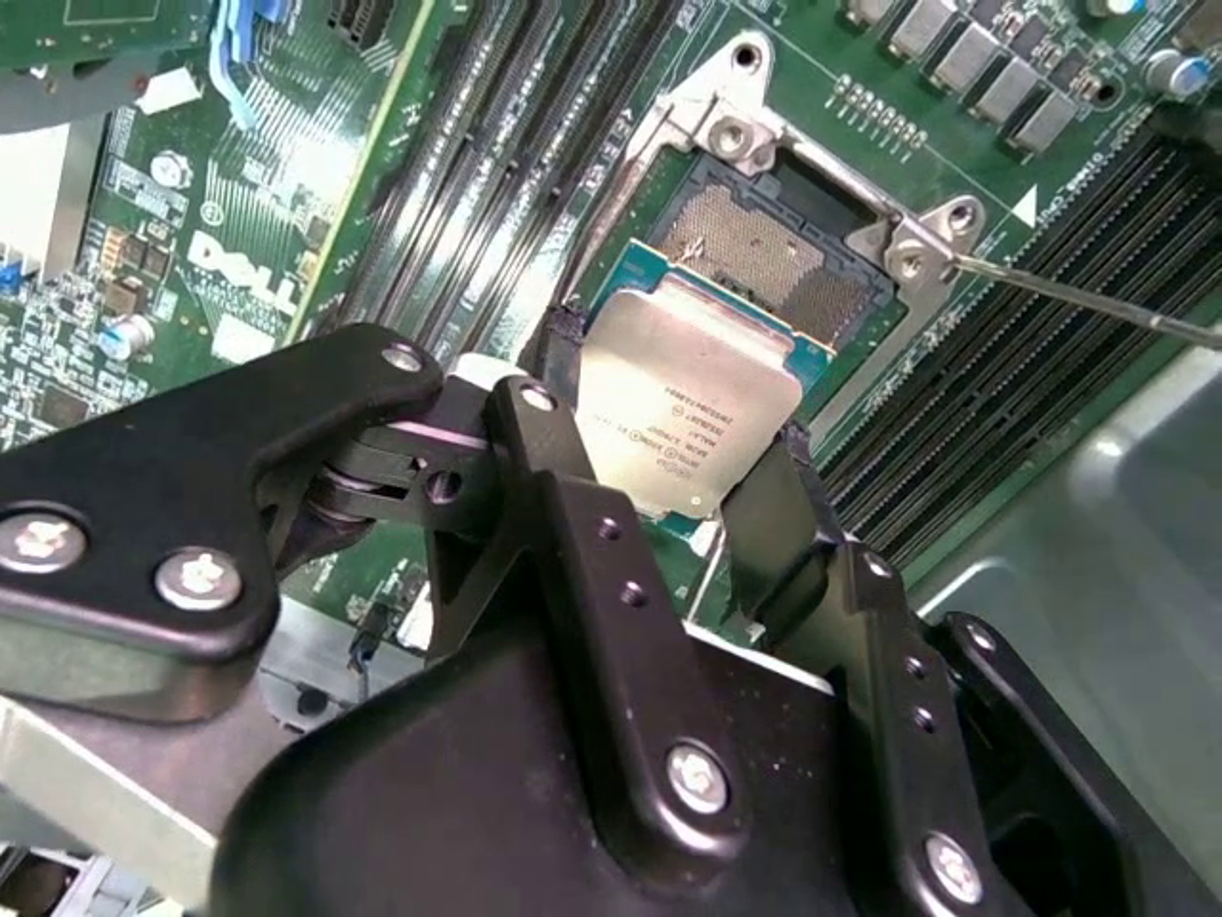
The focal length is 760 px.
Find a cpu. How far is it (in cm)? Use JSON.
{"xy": [699, 381], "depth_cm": 14.4}
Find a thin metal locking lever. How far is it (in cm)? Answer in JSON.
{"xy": [1091, 304], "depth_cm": 12.1}
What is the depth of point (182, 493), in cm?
6.8
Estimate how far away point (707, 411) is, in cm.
14.7
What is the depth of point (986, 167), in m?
0.15
